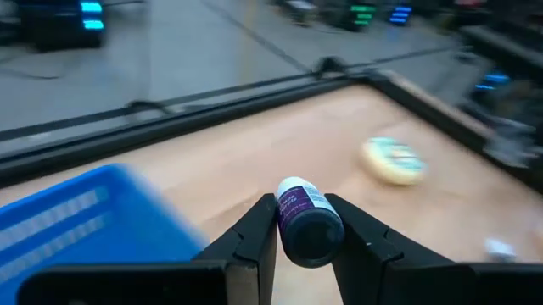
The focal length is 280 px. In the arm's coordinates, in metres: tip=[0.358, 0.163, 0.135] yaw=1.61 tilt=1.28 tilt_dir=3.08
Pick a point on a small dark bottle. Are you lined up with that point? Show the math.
Small dark bottle: at (305, 222)
Going straight down, the gripper lands at: (299, 203)
Error right in the picture ≈ -0.007 m, after correcting for the viewing angle (in raw pixels, the point is right of the landing spot)
Error up in the picture ≈ -0.025 m
Picture right, in the arm's axes = (cos(yaw), sin(yaw)) = (cos(1.61), sin(1.61)) = (-0.039, 0.999)
Picture up, in the arm's axes = (-sin(yaw), cos(yaw)) = (-0.999, -0.039)
Move = error right × picture right + error up × picture up = -0.007 × (-0.039, 0.999) + (-0.025) × (-0.999, -0.039) = (0.025, -0.006) m
Goal = tip + move = (0.358, 0.163) + (0.025, -0.006) = (0.383, 0.157) m
Distance to move = √(0.025² + (-0.006)²) = 0.026 m
Lined up (within 0.02 m)? 0.026 ≥ 0.02, so no
